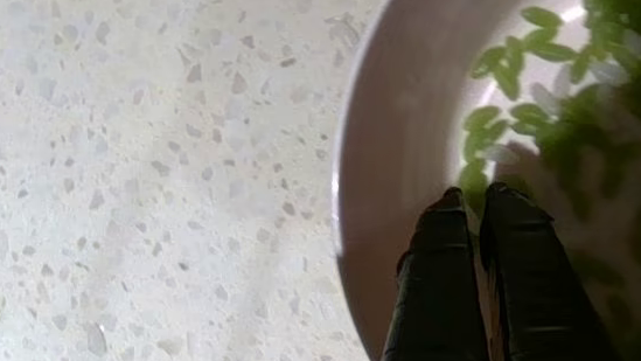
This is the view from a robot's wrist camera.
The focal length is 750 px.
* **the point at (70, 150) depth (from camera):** 18.3 centimetres
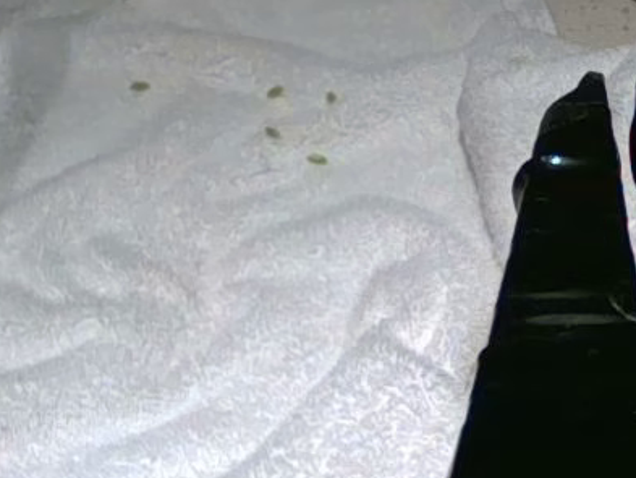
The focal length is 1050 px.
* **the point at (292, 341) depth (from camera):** 38.2 centimetres
